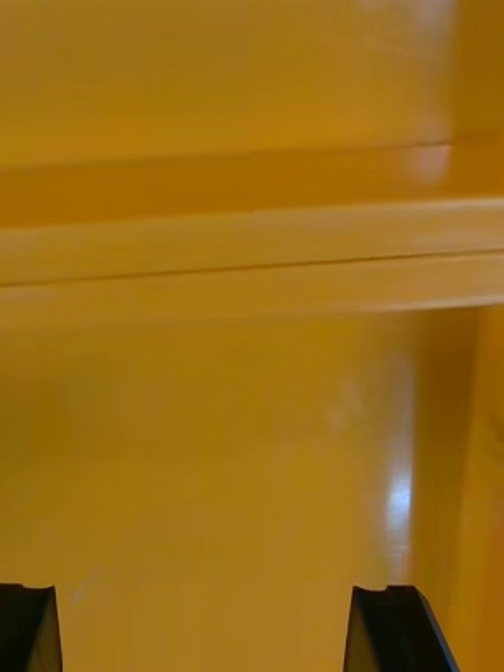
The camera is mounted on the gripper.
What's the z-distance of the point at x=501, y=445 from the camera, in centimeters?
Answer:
25.4 cm
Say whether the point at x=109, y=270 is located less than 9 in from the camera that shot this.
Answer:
Yes
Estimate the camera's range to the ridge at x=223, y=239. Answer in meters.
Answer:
0.165 m
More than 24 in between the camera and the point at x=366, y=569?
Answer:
No
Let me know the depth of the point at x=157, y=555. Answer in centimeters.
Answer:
28.3 cm
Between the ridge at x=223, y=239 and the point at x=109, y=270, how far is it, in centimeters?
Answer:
3.0 cm
